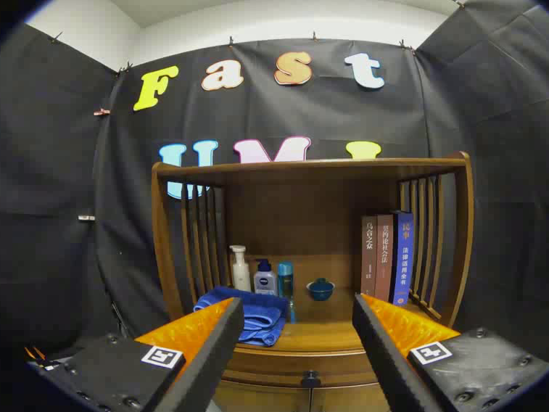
So how far away from us is the wooden countertop at (327, 336) in this picture? Answer: In camera coordinates, the wooden countertop at (327, 336) has a depth of 40.4 cm.
So how far away from us is the point at (186, 82) in this picture? Answer: In camera coordinates, the point at (186, 82) has a depth of 110.6 cm.
So how far away from us is the shallow wooden drawer at (298, 363) in this picture? Answer: In camera coordinates, the shallow wooden drawer at (298, 363) has a depth of 34.2 cm.
So how far away from us is the folded blue towel at (254, 313) in this picture? Answer: In camera coordinates, the folded blue towel at (254, 313) has a depth of 42.7 cm.
So how far away from us is the white pump bottle at (240, 269) in this picture? Answer: In camera coordinates, the white pump bottle at (240, 269) has a depth of 58.6 cm.
